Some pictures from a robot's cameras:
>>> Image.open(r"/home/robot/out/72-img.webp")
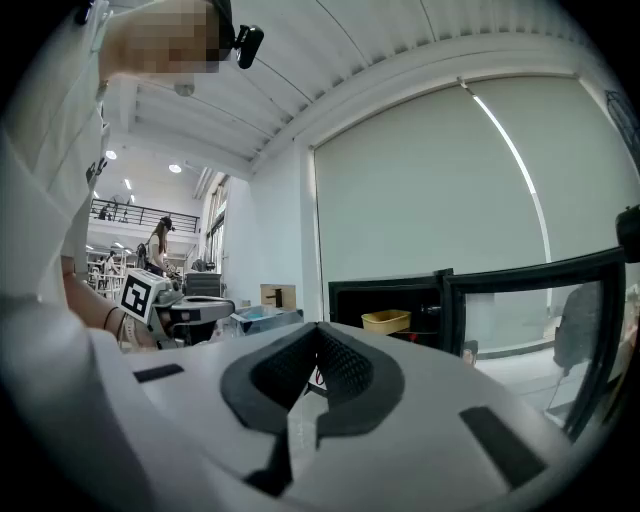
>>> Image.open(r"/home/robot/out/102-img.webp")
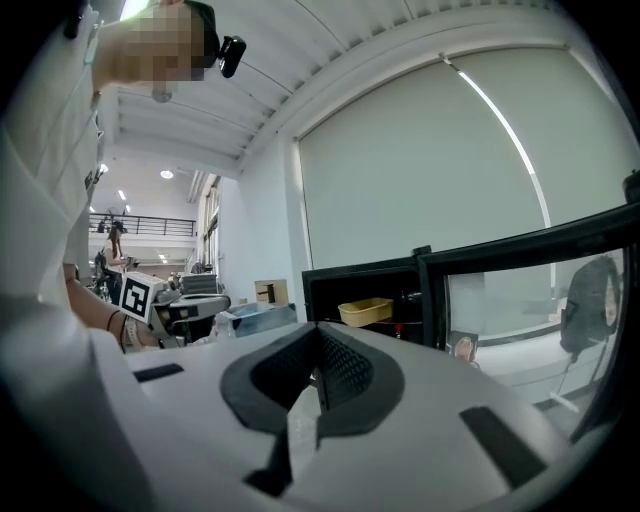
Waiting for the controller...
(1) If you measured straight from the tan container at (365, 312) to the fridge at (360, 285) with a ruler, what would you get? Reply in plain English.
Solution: Looks like 0.13 m.
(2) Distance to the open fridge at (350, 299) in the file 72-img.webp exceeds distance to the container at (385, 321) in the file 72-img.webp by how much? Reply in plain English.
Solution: Depth difference is 0.10 m.
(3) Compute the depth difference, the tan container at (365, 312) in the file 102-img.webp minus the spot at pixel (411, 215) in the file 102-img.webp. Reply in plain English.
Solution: Approximately -0.47 m.
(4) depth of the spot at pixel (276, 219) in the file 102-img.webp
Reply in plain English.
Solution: The spot at pixel (276, 219) in the file 102-img.webp sits about 1.40 m away.
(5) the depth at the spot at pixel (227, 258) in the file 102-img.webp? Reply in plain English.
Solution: About 2.31 m from the camera.
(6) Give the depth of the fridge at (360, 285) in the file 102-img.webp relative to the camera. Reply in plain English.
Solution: 0.51 m, roughly.
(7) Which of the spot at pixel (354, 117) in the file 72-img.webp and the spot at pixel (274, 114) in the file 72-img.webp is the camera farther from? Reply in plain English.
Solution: The more distant is the spot at pixel (274, 114) in the file 72-img.webp.
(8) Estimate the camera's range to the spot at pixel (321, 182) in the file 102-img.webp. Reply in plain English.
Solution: Around 1.32 m.
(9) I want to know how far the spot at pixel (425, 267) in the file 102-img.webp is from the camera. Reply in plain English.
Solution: Its depth is about 0.24 m.
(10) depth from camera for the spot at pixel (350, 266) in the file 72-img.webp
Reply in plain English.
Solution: Close to 1.23 m.
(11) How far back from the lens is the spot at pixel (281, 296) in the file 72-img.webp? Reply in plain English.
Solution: 1.34 m from the camera.
